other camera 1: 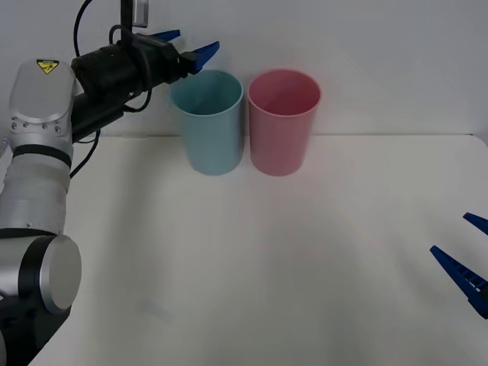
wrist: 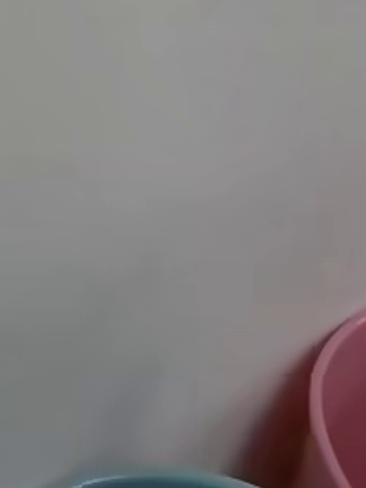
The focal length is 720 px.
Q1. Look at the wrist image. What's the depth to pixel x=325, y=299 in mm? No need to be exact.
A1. Roughly 316 mm.

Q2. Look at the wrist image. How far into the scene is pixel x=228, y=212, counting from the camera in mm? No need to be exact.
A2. Roughly 246 mm.

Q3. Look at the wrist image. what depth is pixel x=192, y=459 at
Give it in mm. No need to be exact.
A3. Roughly 303 mm.

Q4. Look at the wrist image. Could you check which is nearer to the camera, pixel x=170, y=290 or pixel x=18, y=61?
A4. Pixel x=18, y=61.

